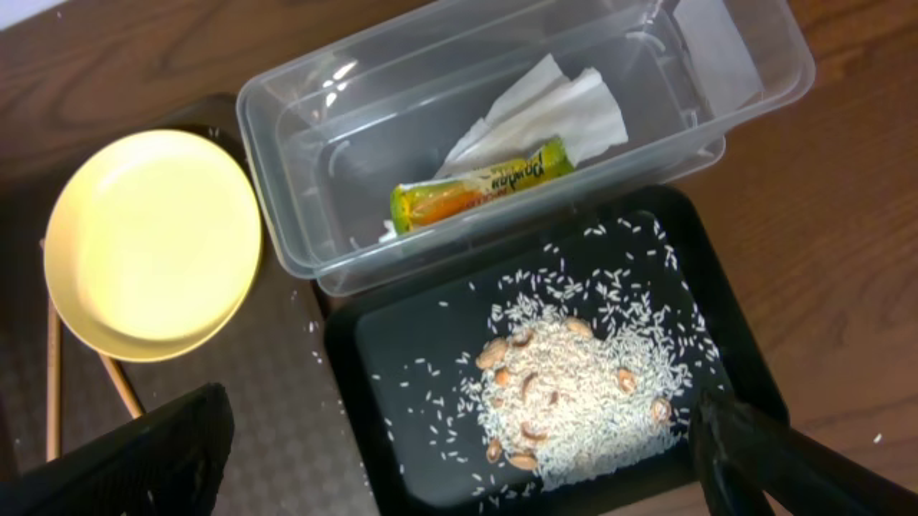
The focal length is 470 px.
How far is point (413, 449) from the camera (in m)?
0.342
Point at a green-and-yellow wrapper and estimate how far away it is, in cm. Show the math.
Pixel: (428, 201)
Edges: (391, 212), (565, 154)
Size in the image = sqrt((565 - 391)^2 + (212 - 154)^2) = 183 px
Physical size: about 13.2 cm
Distance = focal length * physical size / size in the image = 470 * 13.2 / 183 = 33.9 cm
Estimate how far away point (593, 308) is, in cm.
34.3
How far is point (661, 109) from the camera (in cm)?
35.8
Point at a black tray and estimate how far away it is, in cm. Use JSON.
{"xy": [393, 328], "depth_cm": 35.6}
